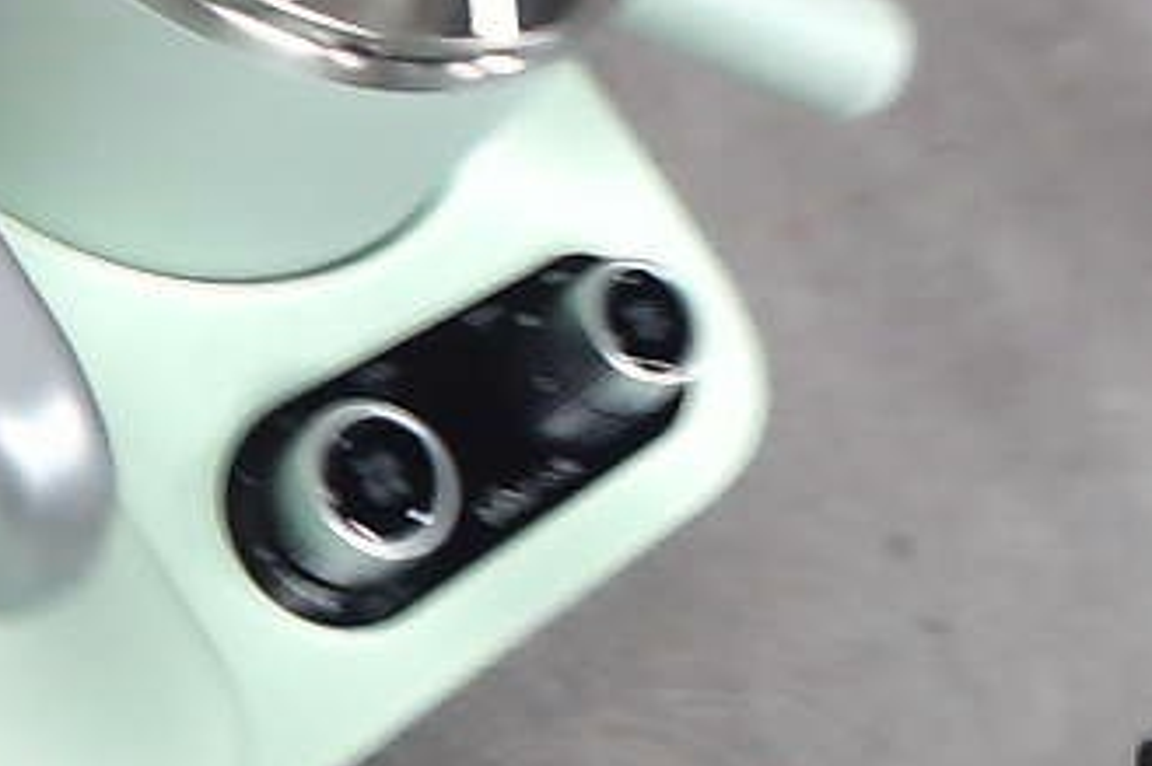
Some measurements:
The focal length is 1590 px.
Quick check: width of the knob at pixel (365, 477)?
37 millimetres
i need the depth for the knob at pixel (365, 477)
314 millimetres
